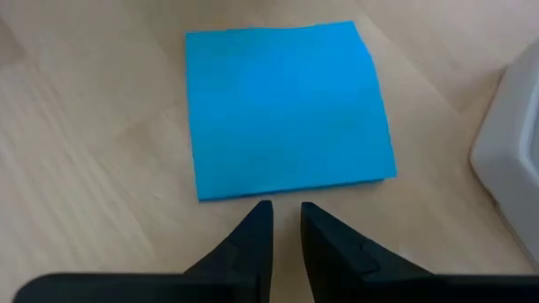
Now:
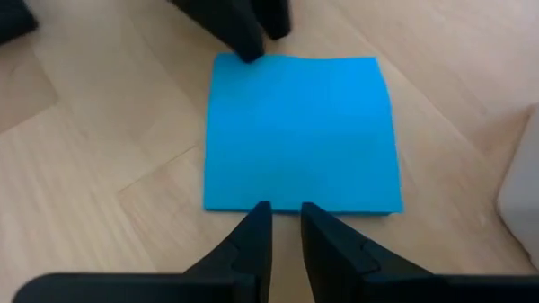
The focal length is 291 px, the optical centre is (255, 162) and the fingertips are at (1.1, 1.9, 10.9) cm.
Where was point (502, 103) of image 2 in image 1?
[479, 63]
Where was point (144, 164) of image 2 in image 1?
[122, 122]
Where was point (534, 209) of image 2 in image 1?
[503, 158]
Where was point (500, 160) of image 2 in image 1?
[474, 118]
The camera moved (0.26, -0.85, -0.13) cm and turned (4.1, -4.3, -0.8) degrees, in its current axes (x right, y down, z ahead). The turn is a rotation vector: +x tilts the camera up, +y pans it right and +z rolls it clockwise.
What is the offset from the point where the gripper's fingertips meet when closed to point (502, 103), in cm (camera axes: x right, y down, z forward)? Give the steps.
In image 1: (479, 63)
Lens distortion: small
Corrected for the turn = (479, 63) rotated by (-4.1, 4.3, 0.8) degrees = (512, 84)
Parallax in y = 84 - 103 = -19 px
Pixels from centre = 84 - 162 = -78 px
Depth = (focal length × move down - pixels from centre × move ahead) / parallax = (291 × (-0.85) - (-78) × (-0.13)) / (-19) = (-247.35 - 10.14) / (-19) = -257.49 / (-19) = 13.6 cm
Right of the camera ≈ 11.7 cm
Down from the camera ≈ -2.8 cm
Offset = (right, down, depth) - fingertips = (11.7, -2.8, 13.6) - (1.1, 1.9, 10.9) = (10.6, -4.7, 2.7) cm
If I closed now, would that point be between the fingertips? no
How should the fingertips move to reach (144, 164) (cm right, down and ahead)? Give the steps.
In image 1: (122, 122)
Lens distortion: small
Corrected for the turn = (122, 122) rotated by (-4.1, 4.3, 0.8) degrees = (149, 142)
Parallax in y = 142 - 164 = -22 px
Pixels from centre = 142 - 162 = -20 px
Depth = (focal length × move down - pixels from centre × move ahead) / parallax = (291 × (-0.85) - (-20) × (-0.13)) / (-22) = (-247.35 - 2.6) / (-22) = -249.95 / (-22) = 11.4 cm
Right of the camera = (x - centre x) × depth / focal length = (144 - 255) × 11.4 / 291 = -4.3 cm
Down from the camera = (y - centre y) × depth / focal length = (164 - 162) × 11.4 / 291 = 0.1 cm
Offset = (right, down, depth) - fingertips = (-4.3, 0.1, 11.4) - (1.1, 1.9, 10.9) = (-5.4, -1.8, 0.5) cm
If I closed now, would that point be between the fingertips? no
